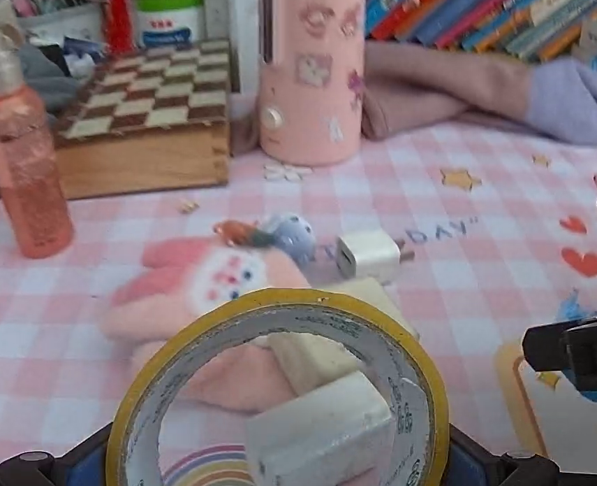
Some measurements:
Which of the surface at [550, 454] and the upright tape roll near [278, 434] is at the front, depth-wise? the upright tape roll near [278, 434]
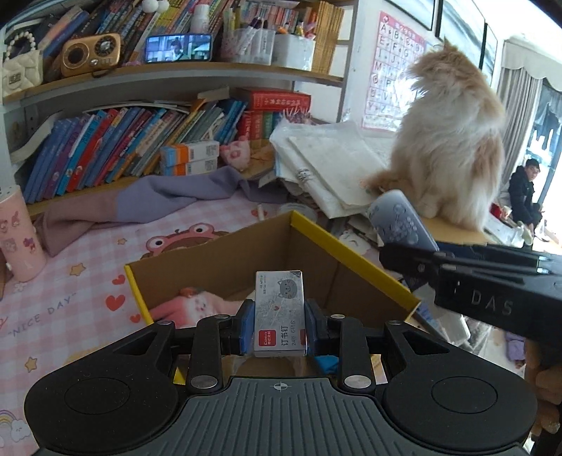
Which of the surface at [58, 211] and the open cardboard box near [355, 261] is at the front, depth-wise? the open cardboard box near [355, 261]
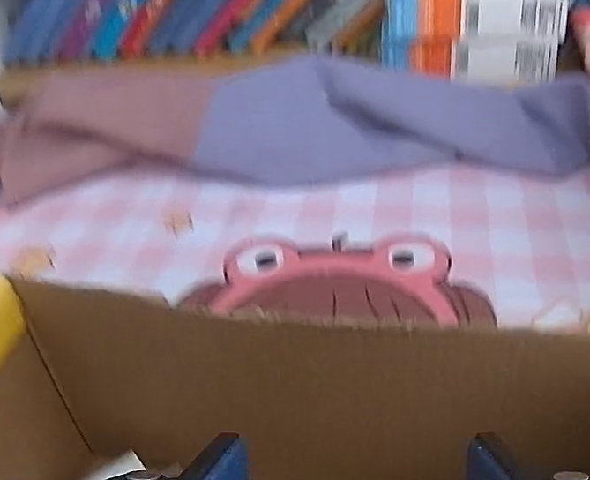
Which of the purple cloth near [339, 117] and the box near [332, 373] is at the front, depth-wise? the box
